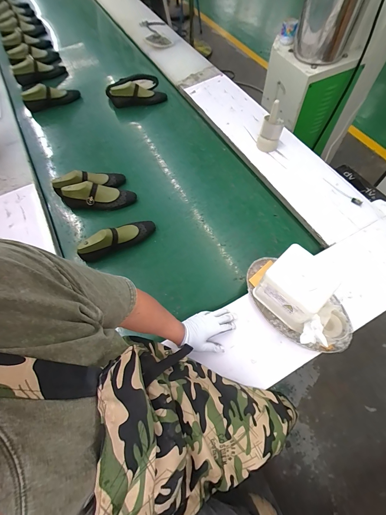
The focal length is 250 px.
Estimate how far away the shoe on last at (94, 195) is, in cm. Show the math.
Edges: (60, 194), (137, 198)
Physical span across the line of sight ≈ 32.0 cm
Apparent span = √((137 - 60)² + (198 - 194)²) = 77 px
Distance from the camera = focal length · physical span / apparent span = 250 · 32.0 / 77 = 103.9 cm
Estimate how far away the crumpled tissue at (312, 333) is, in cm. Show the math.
Edges: (315, 314), (315, 343)
Physical span across the line of sight ≈ 7.4 cm
Apparent span = 343 - 314 = 29 px
Distance from the camera = focal length · physical span / apparent span = 250 · 7.4 / 29 = 63.8 cm
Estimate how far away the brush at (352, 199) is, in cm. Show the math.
Edges: (323, 180), (362, 203)
Physical span across the line of sight ≈ 17.1 cm
Apparent span = √((362 - 323)² + (203 - 180)²) = 45 px
Distance from the camera = focal length · physical span / apparent span = 250 · 17.1 / 45 = 95.0 cm
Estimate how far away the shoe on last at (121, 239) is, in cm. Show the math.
Edges: (78, 255), (154, 223)
Physical span across the line of sight ≈ 30.4 cm
Apparent span = √((154 - 78)² + (255 - 223)²) = 82 px
Distance from the camera = focal length · physical span / apparent span = 250 · 30.4 / 82 = 92.7 cm
